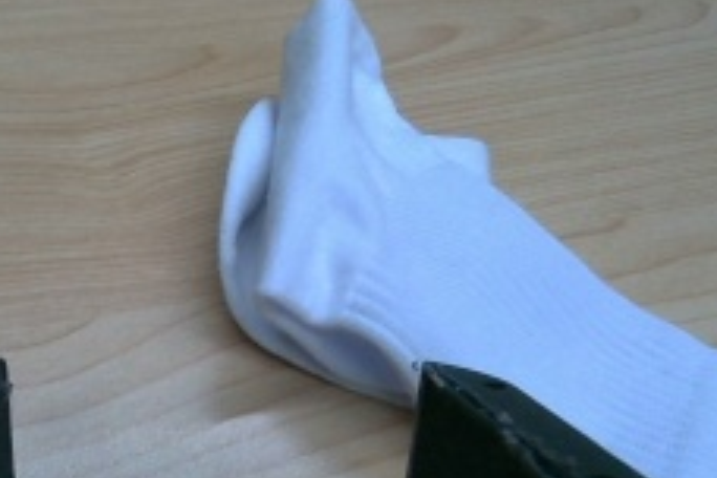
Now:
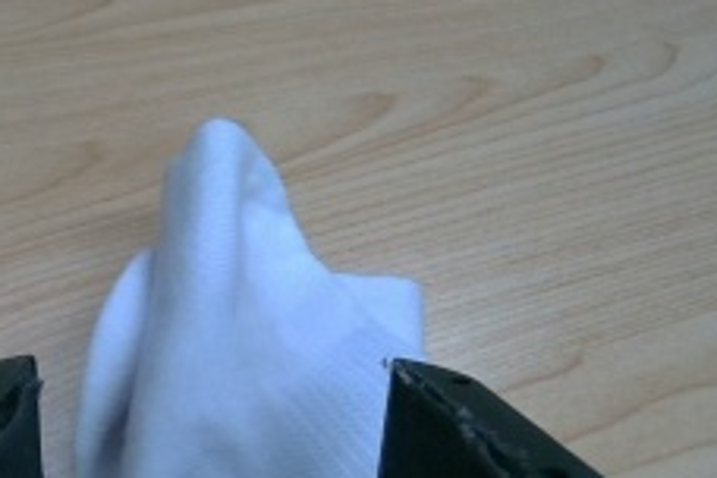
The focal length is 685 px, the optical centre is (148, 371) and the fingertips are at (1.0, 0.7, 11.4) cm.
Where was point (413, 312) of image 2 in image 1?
[484, 161]
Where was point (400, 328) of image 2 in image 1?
[474, 168]
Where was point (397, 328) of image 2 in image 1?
[472, 168]
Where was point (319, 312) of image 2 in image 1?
[408, 150]
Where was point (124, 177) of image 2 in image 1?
[235, 71]
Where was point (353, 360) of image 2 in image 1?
[438, 181]
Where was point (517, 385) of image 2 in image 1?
[568, 236]
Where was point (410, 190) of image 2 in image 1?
[475, 95]
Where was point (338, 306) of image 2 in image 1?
[423, 150]
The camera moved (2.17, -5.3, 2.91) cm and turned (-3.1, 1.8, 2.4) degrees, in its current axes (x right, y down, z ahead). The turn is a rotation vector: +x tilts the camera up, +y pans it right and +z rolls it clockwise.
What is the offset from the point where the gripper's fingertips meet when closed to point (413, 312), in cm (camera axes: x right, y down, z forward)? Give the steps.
In image 1: (484, 161)
Lens distortion: small
Without the rotation = (484, 161) rotated by (3.1, -1.8, -2.4) degrees = (454, 110)
Shift in y = 110 - 312 = -202 px
Pixels from centre = 110 - 371 = -261 px
Depth = (focal length * move down - pixels from centre * move ahead) / shift = (685 * (-5.3) - (-261) * 2.91) / (-202) = (-3630.5 - (-759.51)) / (-202) = -2870.99 / (-202) = 14.2 cm
Right of the camera = (x - centre x) * depth / focal length = (413 - 148) * 14.2 / 685 = 5.5 cm
Down from the camera = (y - centre y) * depth / focal length = (312 - 371) * 14.2 / 685 = -1.2 cm
From the fingertips = (right, down, depth) - fingertips = (5.5, -1.2, 14.2) - (1.0, 0.7, 11.4) = (4.5, -1.9, 2.8) cm
Between the fingers? no
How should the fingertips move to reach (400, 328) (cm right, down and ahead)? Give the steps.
In image 1: (474, 168)
Lens distortion: small
Without the rotation = (474, 168) rotated by (3.1, -1.8, -2.4) degrees = (444, 117)
Shift in y = 117 - 328 = -211 px
Pixels from centre = 117 - 371 = -254 px
Depth = (focal length * move down - pixels from centre * move ahead) / shift = (685 * (-5.3) - (-254) * 2.91) / (-211) = (-3630.5 - (-739.14)) / (-211) = -2891.36 / (-211) = 13.7 cm
Right of the camera = (x - centre x) * depth / focal length = (400 - 148) * 13.7 / 685 = 5.0 cm
Down from the camera = (y - centre y) * depth / focal length = (328 - 371) * 13.7 / 685 = -0.9 cm
From the fingertips = (right, down, depth) - fingertips = (5.0, -0.9, 13.7) - (1.0, 0.7, 11.4) = (4.0, -1.6, 2.3) cm
Between the fingers? no
